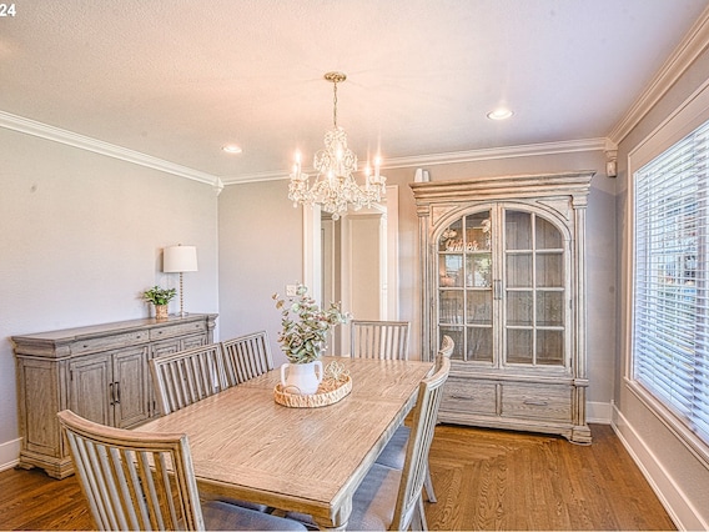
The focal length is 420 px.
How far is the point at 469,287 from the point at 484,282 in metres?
0.14

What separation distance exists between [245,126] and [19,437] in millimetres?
2769

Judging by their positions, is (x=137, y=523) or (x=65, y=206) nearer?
(x=137, y=523)

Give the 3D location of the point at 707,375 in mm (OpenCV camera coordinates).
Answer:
(1701, 527, 1995)

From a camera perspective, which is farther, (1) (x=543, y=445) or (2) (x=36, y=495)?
(1) (x=543, y=445)

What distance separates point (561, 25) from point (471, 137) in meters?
1.64

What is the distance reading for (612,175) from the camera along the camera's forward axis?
11.6 ft

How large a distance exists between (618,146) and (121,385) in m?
4.45

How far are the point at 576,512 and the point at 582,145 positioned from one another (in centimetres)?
285

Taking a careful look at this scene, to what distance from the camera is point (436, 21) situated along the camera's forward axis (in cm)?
183

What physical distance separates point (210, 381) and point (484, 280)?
2.37 m

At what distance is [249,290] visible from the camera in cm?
484

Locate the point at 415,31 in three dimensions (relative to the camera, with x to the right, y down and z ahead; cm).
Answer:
(28, -107, 190)

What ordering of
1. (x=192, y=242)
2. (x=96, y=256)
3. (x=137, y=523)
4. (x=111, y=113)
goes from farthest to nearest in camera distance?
(x=192, y=242), (x=96, y=256), (x=111, y=113), (x=137, y=523)

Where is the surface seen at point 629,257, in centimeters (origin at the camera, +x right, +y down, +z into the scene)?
(207, -6, 312)

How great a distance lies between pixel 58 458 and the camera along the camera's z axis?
2.82 m

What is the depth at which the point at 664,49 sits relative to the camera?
6.74ft

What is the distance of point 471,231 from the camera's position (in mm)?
3640

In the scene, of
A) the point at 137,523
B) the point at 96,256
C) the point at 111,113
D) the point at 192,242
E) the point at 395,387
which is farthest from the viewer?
the point at 192,242

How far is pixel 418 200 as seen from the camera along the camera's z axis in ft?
12.3

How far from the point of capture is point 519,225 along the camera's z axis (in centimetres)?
350

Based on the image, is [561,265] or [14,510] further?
[561,265]

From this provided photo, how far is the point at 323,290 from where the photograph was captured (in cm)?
583
